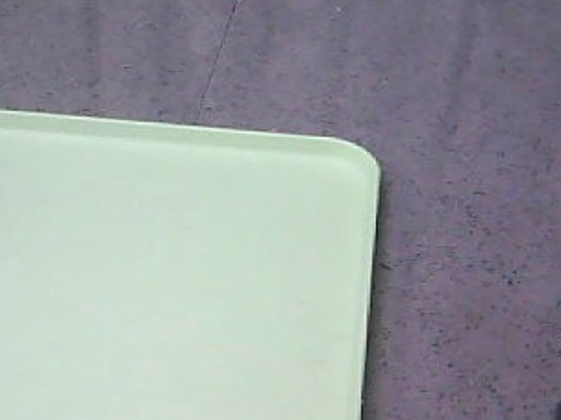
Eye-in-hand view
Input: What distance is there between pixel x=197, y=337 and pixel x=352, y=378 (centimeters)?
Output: 7.6
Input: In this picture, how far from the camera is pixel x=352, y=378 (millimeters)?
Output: 396
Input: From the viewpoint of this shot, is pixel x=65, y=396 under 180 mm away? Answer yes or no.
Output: No.
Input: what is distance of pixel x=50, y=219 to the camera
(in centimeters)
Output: 49.0
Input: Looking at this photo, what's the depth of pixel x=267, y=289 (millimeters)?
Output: 449
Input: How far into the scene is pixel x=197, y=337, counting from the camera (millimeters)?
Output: 422
